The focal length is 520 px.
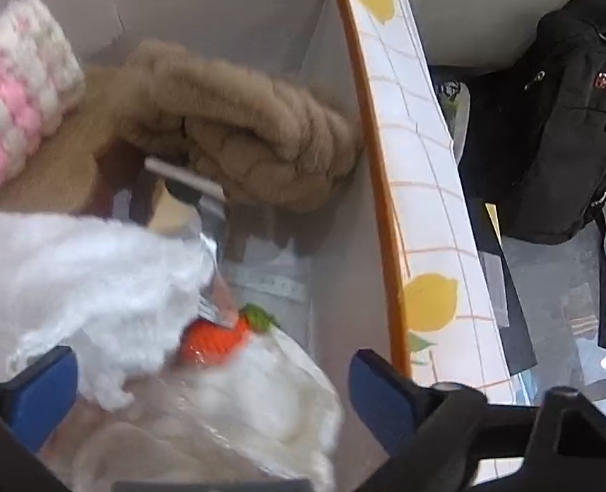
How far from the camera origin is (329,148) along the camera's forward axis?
0.22 meters

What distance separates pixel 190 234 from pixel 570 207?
2.500 ft

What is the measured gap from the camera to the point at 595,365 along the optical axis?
84.8 cm

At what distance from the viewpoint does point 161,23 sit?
291 millimetres

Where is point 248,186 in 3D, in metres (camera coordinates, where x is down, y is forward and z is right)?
(-0.026, 0.231, -0.023)

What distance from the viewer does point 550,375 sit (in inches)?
32.30

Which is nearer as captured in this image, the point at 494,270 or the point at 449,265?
the point at 449,265

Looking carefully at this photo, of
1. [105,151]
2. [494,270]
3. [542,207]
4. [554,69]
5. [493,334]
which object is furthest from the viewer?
[542,207]

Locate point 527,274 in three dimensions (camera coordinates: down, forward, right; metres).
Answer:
(0.050, 0.874, 0.396)

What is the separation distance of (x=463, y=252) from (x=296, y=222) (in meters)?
0.13

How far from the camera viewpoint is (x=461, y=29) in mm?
720

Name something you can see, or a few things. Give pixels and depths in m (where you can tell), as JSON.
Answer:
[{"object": "black backpack", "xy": [569, 123], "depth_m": 0.683}, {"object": "crumpled white cloth", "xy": [81, 278]}, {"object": "orange-rimmed storage box", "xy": [378, 178], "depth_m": 0.217}, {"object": "brown plush", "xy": [244, 137], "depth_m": 0.218}]

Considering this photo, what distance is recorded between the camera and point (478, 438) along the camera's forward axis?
0.271 feet

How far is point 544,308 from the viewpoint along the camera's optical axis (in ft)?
2.82

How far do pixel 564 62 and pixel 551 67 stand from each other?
22 millimetres

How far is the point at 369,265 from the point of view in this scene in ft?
0.73

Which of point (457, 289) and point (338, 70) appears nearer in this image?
point (338, 70)

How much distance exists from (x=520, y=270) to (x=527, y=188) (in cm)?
17.7
